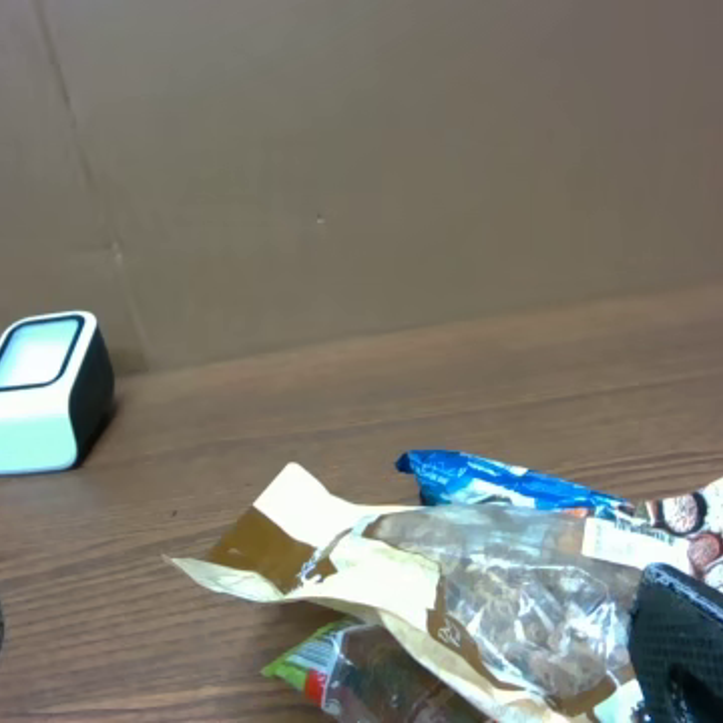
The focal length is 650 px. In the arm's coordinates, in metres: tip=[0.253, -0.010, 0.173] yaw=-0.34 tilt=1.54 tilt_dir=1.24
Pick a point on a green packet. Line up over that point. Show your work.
Green packet: pixel (350, 669)
Where the gripper would land: below the picture
Gap right in the picture ≈ -0.013 m
Gap up in the picture ≈ 0.113 m
Picture right, in the arm's axes = (cos(yaw), sin(yaw)) = (cos(-0.34), sin(-0.34)) = (0.943, -0.333)
Picture up, in the arm's axes = (-sin(yaw), cos(yaw)) = (0.333, 0.943)
Move = gap right × picture right + gap up × picture up = -0.013 × (0.943, -0.333) + 0.113 × (0.333, 0.943) = (0.025, 0.111) m
Target = tip + move = (0.253, -0.010) + (0.025, 0.111) = (0.278, 0.101) m
Distance to move = √(0.025² + 0.111²) = 0.114 m
Already lined up (within 0.02 m)? 0.114 ≥ 0.02, so no
